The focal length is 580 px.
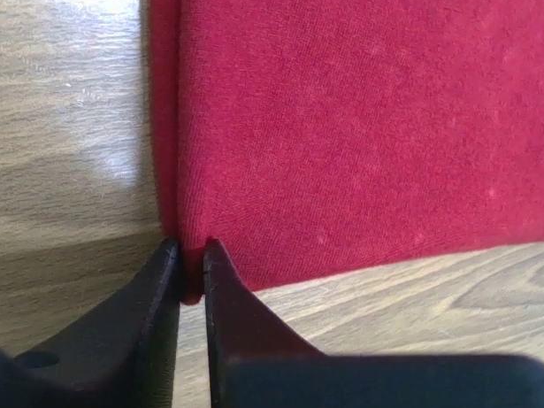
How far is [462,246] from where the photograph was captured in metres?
0.21

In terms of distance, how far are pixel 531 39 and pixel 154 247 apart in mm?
143

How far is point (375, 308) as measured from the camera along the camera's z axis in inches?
7.92

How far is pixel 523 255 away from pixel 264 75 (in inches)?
5.77

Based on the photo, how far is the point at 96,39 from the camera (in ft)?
0.42

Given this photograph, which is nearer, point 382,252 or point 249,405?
point 249,405

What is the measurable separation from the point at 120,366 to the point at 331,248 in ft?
0.37

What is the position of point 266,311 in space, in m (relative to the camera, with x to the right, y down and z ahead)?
(-0.001, 0.017, 0.095)

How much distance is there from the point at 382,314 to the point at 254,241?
0.07m

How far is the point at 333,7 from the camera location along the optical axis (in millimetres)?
154

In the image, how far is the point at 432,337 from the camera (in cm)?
22.2

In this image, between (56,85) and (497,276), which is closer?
(56,85)

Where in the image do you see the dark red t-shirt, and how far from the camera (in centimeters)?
[442,52], 17.9 centimeters

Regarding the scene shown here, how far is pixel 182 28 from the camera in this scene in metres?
0.14

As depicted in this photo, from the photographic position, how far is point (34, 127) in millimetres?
126

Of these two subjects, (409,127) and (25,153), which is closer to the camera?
(25,153)

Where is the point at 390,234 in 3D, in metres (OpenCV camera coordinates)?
(0.037, 0.009, 0.188)

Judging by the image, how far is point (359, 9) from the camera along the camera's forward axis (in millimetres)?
159
